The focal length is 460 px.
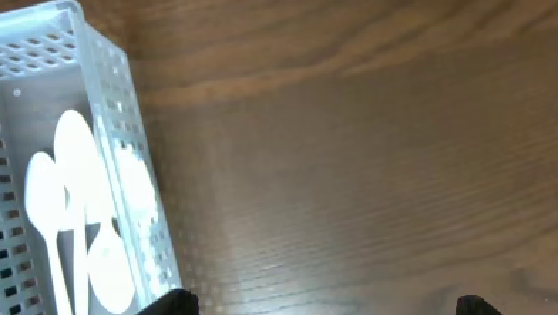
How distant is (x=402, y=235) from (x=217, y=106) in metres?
0.178

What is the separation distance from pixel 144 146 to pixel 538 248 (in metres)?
0.318

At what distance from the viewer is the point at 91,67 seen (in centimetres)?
29.4

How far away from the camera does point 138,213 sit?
12.49 inches

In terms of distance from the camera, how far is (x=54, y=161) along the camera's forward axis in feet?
1.229

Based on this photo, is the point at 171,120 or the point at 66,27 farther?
the point at 171,120

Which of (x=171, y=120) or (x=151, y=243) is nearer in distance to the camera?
(x=151, y=243)

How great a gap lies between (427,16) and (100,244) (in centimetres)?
31.0

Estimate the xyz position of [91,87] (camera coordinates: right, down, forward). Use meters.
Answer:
(-0.112, -0.042, 0.292)

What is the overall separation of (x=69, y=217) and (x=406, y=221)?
0.262 m

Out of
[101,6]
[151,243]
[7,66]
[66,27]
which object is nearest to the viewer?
[66,27]

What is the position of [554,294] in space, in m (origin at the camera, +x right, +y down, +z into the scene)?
(0.219, 0.109, 0.345)

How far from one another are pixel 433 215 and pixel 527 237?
7.7cm

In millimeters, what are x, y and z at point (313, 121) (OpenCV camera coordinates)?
(28, -28, 363)

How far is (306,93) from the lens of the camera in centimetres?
36.3

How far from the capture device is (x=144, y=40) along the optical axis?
374 millimetres

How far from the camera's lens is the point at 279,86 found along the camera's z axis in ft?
1.197

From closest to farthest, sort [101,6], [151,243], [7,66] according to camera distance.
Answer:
[151,243] → [7,66] → [101,6]

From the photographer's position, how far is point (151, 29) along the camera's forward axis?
374 mm

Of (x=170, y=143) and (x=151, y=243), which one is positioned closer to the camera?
(x=151, y=243)

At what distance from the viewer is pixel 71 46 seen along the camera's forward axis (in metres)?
0.337

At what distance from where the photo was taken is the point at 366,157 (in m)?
0.359

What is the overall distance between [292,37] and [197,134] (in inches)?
4.20
